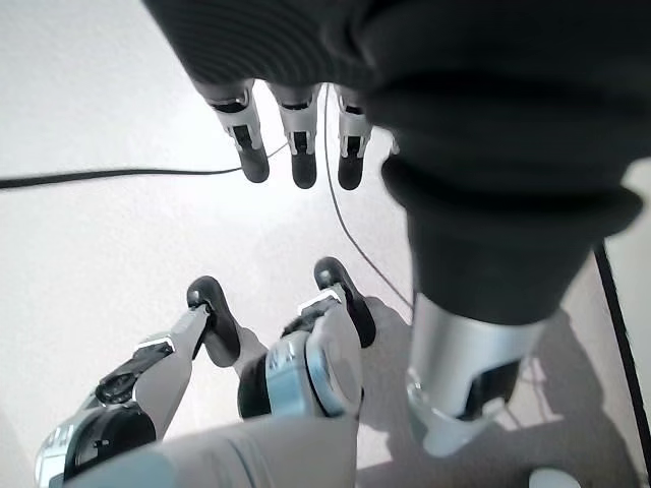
How far does pixel x=79, y=58 lie from the point of view of this shot? In centimetres, please. Round it. 67 cm
Estimate depth: pixel x=110, y=255. In centimetres, please. Round it. 70 cm
At what distance from the camera does pixel x=125, y=212 appear? In centimetres, please. Round it. 68 cm
